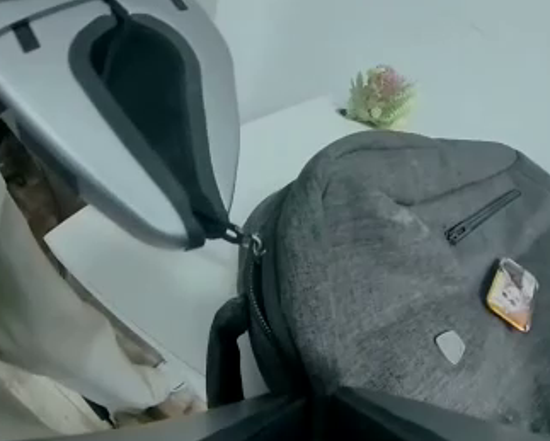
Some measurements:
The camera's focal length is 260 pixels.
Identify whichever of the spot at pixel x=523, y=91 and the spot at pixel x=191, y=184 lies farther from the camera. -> The spot at pixel x=523, y=91.
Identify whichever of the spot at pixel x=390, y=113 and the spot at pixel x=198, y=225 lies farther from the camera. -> The spot at pixel x=390, y=113.
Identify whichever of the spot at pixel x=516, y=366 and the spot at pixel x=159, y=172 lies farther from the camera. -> The spot at pixel x=516, y=366.
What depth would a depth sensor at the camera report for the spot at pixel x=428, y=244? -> Around 6.0 inches.
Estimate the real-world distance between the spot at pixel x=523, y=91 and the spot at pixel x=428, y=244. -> Around 27.2 inches.
